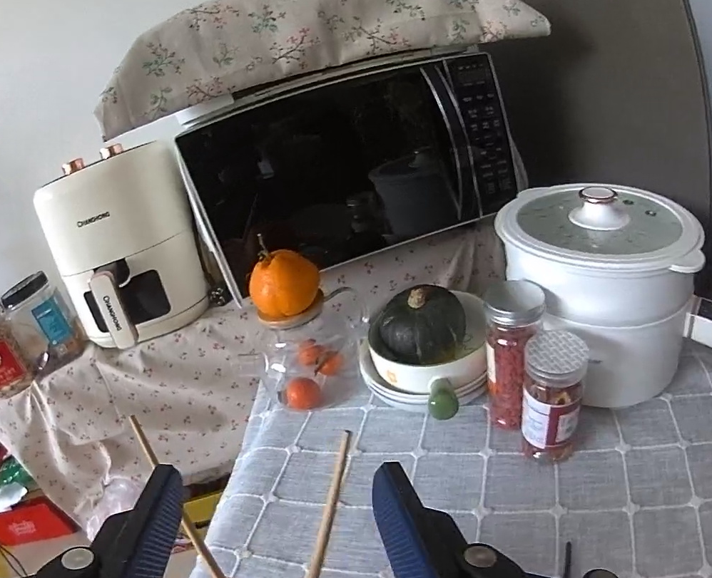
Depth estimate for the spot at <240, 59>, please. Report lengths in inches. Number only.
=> 17.5
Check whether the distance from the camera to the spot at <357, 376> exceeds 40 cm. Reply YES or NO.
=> YES
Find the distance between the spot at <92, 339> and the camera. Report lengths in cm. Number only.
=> 61.4
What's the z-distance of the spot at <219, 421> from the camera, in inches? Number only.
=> 26.3
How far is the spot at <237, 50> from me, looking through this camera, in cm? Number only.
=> 44.3
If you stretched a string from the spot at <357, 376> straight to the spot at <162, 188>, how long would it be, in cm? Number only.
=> 38.4
